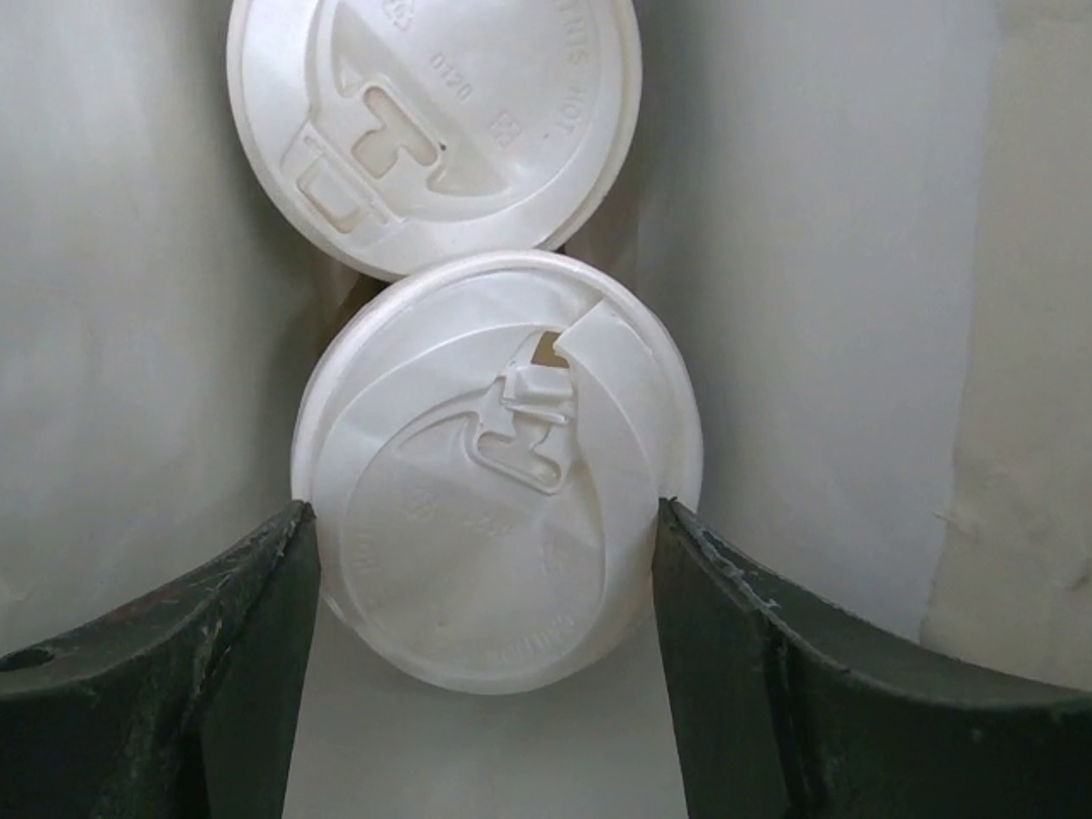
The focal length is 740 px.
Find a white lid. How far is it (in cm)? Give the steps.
Position in the image: (497, 439)
Endpoints: (442, 266), (562, 676)
Span in the image = sqrt((562 - 442)^2 + (676 - 266)^2) = 427 px
Physical span ≈ 8.5 cm
Depth = focal length * physical span / span in the image = 740 * 8.5 / 427 = 14.7 cm
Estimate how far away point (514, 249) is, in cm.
14.1
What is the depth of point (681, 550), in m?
0.120
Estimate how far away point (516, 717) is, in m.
0.175
